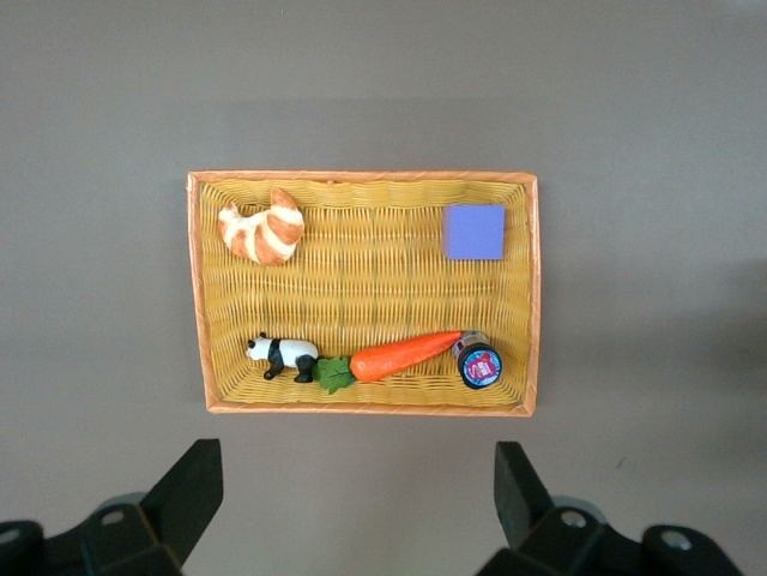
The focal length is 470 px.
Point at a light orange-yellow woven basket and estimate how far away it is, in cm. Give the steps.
Location: (366, 180)
Edges: (194, 294), (541, 294)
Span in pixels = 541 - 194 = 347 px
True span ~ 39.9 cm
Distance from the camera = focal length * true span / span in pixels = 470 * 39.9 / 347 = 54.0 cm
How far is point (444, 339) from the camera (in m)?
0.583
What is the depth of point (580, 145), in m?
0.572
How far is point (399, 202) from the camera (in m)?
0.568
